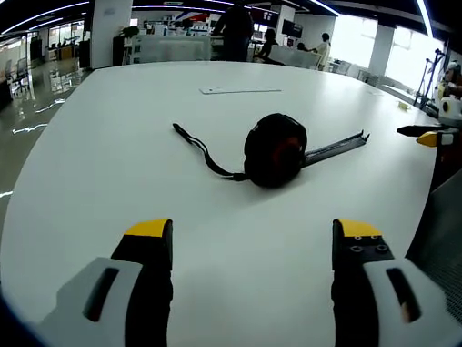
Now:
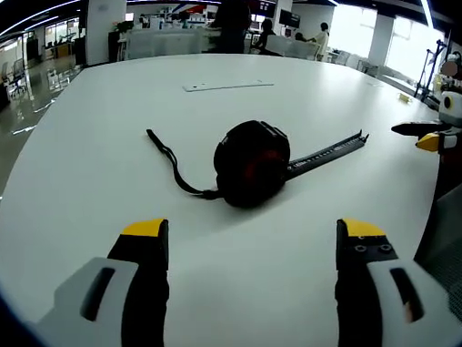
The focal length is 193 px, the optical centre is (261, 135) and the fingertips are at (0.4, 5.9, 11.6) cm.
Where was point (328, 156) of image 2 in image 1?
[335, 150]
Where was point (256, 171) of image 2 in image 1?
[280, 156]
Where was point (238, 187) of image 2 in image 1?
[266, 168]
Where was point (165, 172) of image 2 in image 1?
[194, 159]
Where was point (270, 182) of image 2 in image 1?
[289, 167]
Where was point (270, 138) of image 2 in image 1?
[293, 127]
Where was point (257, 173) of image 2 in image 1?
[281, 158]
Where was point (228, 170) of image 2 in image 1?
[258, 154]
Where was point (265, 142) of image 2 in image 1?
[288, 130]
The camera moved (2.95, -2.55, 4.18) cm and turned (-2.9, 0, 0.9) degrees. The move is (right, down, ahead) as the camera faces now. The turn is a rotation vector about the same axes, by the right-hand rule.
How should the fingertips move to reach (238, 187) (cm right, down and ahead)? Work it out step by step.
Match in image 1: (266, 168)
Lens distortion: small
Corrected for the turn = (266, 168) rotated by (2.9, 0, -0.9) degrees = (266, 158)
Parallax in y = 158 - 187 = -29 px
Pixels from centre = 158 - 135 = 23 px
Depth = (focal length * move down - pixels from centre * move ahead) / parallax = (193 * (-2.55) - 23 * 4.18) / (-29) = (-492.15 - 96.14) / (-29) = -588.29 / (-29) = 20.3 cm
Right of the camera = (x - centre x) * depth / focal length = (238 - 261) * 20.3 / 193 = -2.4 cm
Down from the camera = (y - centre y) * depth / focal length = (187 - 135) * 20.3 / 193 = 5.5 cm
Offset = (right, down, depth) - fingertips = (-2.4, 5.5, 20.3) - (0.4, 5.9, 11.6) = (-2.8, -0.4, 8.7) cm
Between the fingers? no
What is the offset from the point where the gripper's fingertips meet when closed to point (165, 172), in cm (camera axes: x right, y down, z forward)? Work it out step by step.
Match in image 1: (194, 159)
Lens distortion: too large to triangulate
Depth: about 22.9 cm
Right of the camera: about -12.7 cm
Down from the camera: about 4.8 cm
Offset = (right, down, depth) - fingertips = (-12.7, 4.8, 22.9) - (0.4, 5.9, 11.6) = (-13.1, -1.1, 11.3) cm
Between the fingers? no
